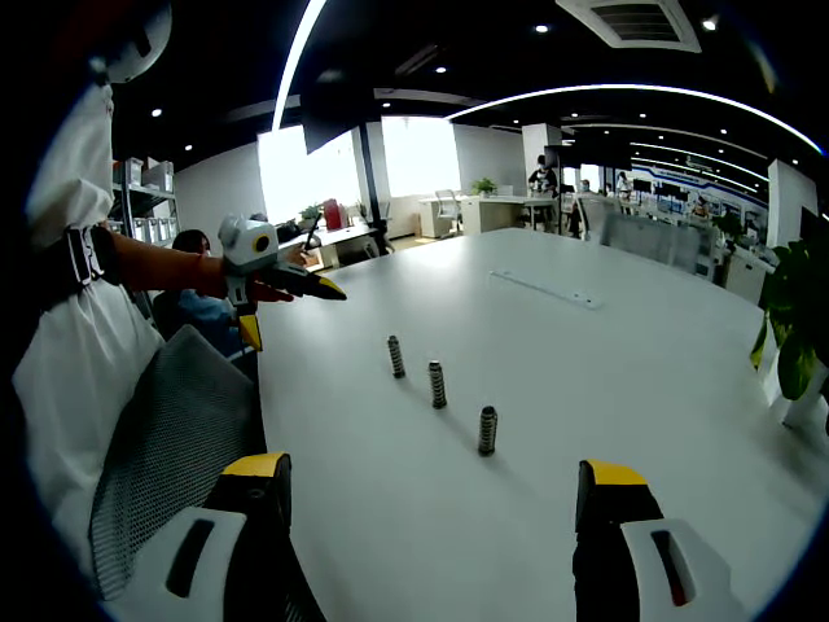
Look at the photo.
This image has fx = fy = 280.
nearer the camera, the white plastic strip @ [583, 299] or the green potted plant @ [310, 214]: The white plastic strip.
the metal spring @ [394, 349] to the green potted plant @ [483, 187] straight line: 4628 millimeters.
